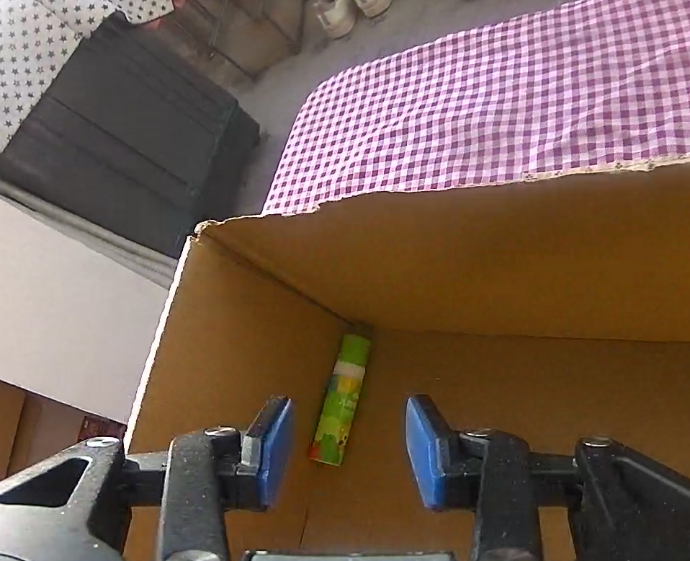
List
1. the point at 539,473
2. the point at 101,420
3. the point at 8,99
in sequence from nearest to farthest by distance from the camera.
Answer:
the point at 539,473 < the point at 8,99 < the point at 101,420

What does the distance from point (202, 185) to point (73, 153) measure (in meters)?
0.317

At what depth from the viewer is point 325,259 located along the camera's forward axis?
19.8 centimetres

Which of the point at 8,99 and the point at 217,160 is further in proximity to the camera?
the point at 217,160

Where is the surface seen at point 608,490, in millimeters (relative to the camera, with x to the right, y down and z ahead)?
(39, 31, 69)

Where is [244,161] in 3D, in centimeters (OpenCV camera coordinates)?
(-23.8, -28.0, 123.9)

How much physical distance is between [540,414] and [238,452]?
0.139m

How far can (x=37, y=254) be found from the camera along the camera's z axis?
2.603 ft

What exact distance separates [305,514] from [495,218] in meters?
0.178

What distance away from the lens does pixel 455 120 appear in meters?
0.294

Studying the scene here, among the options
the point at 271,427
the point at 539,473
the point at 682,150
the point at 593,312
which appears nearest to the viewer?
the point at 539,473

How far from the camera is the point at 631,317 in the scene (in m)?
0.165

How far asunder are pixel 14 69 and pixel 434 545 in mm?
977

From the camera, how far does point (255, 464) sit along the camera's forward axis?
91mm

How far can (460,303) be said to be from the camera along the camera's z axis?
0.656 ft

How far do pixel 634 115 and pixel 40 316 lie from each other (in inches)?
34.33

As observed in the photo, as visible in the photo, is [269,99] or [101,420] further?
[269,99]

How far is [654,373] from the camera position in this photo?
0.564ft

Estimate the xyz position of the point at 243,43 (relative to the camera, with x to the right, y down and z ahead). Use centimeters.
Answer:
(-30.5, -70.5, 147.9)

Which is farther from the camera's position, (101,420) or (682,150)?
(101,420)

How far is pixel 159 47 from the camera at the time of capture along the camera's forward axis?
1018mm

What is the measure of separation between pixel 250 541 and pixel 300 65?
132.4cm

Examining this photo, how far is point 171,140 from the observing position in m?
1.073
